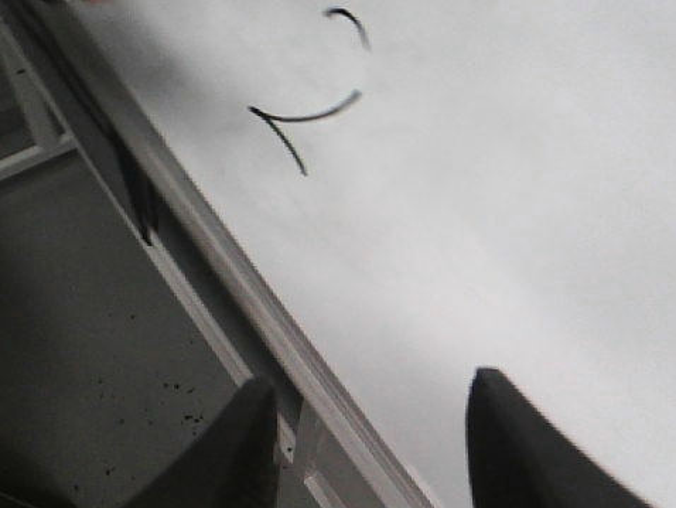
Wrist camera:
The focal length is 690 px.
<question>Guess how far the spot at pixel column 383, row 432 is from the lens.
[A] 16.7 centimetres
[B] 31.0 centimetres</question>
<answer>[B]</answer>
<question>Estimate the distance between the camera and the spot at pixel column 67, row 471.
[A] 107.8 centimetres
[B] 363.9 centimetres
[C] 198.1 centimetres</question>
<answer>[A]</answer>
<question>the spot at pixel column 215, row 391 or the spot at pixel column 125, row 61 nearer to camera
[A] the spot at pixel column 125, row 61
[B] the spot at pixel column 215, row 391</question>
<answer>[A]</answer>
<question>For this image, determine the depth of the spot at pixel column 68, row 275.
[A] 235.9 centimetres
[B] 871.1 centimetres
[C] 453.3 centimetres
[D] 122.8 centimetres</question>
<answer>[D]</answer>
